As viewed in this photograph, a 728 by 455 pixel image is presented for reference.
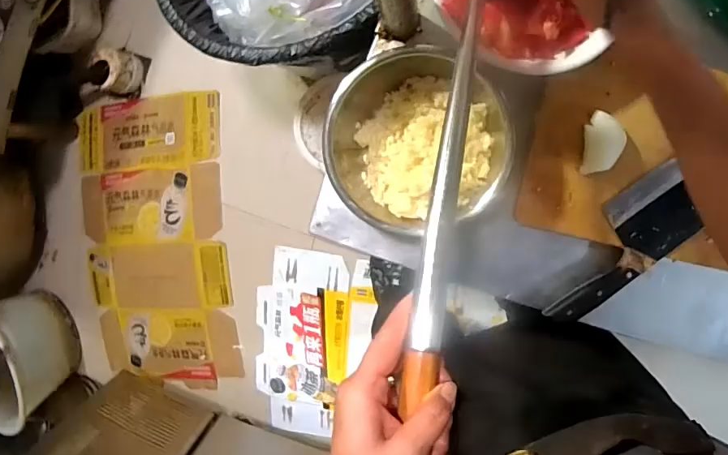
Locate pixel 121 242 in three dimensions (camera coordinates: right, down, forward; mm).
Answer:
(-815, 45, 1510)

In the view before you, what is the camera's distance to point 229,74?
1407 millimetres

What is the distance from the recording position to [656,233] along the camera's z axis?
0.49 meters

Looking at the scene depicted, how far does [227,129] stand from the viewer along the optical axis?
143.6 cm

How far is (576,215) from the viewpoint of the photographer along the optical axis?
507 millimetres

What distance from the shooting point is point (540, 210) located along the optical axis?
1.697 ft

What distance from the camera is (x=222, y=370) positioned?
157.1cm

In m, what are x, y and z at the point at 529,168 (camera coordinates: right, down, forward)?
(0.177, -0.065, 0.516)

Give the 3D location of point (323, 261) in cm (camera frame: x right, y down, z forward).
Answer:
(-12.1, 9.6, 146.5)

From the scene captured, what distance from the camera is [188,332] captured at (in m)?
1.57

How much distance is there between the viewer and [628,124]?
48.7 centimetres

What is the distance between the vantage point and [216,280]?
1512 mm
